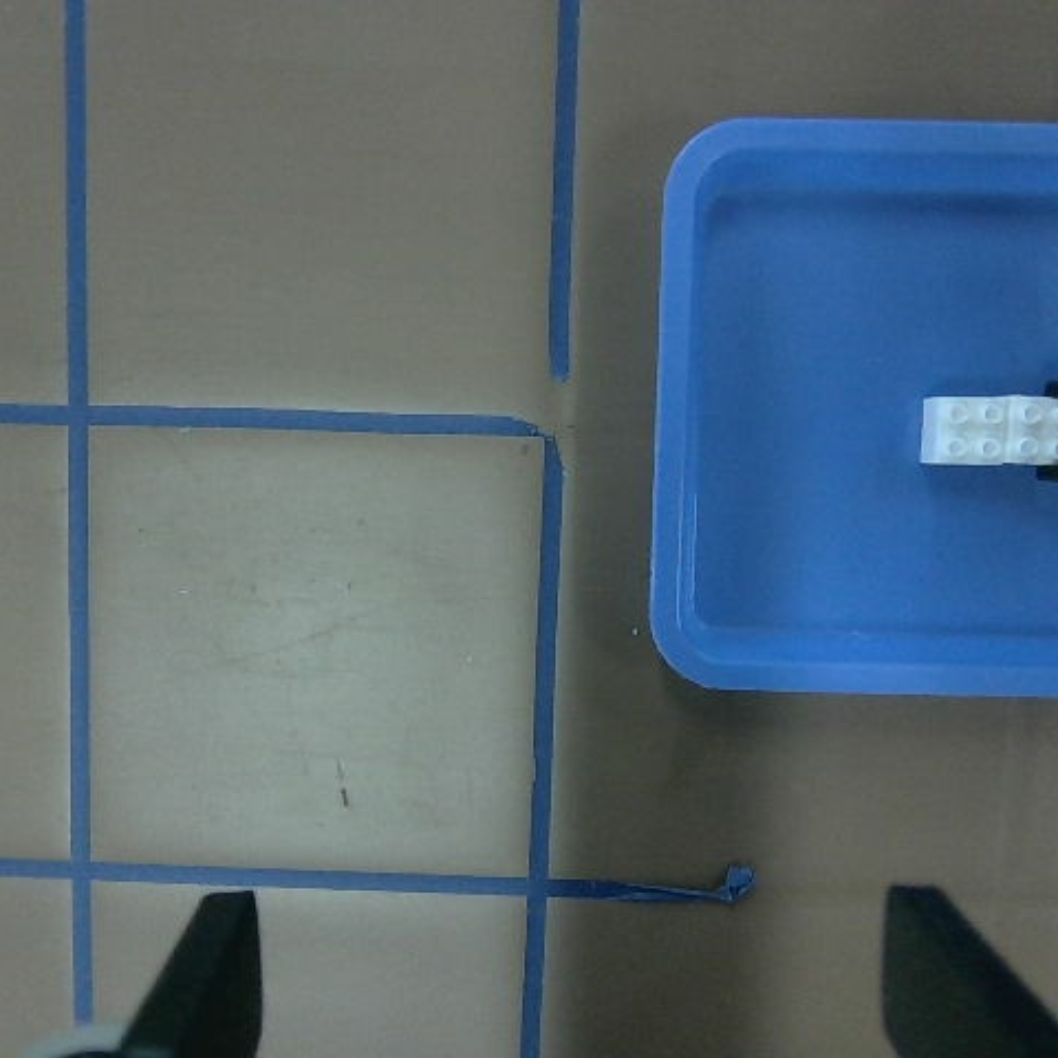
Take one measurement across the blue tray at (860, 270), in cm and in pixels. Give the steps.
Physical span: about 26.2 cm
Opposite edges: (923, 690), (934, 124)
Apparent span = sqrt((934 - 923)^2 + (690 - 124)^2) = 566 px
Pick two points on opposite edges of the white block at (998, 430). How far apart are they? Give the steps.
Physical span: about 3.1 cm
Opposite edges: (998, 397), (998, 463)
Apparent span = 463 - 397 = 66 px
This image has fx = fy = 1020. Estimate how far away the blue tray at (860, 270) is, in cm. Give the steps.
Distance from the camera = focal length * physical span / apparent span = 1020 * 26.2 / 566 = 47.2 cm
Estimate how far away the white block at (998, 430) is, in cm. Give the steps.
Distance from the camera = focal length * physical span / apparent span = 1020 * 3.1 / 66 = 47.9 cm
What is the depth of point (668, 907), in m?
0.536
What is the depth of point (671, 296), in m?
0.472
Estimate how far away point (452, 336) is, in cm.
50.8
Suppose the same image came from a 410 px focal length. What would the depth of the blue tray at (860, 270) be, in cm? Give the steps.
Distance from the camera = focal length * physical span / apparent span = 410 * 26.2 / 566 = 19.0 cm
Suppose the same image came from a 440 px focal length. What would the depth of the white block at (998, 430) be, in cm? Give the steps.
Distance from the camera = focal length * physical span / apparent span = 440 * 3.1 / 66 = 20.7 cm
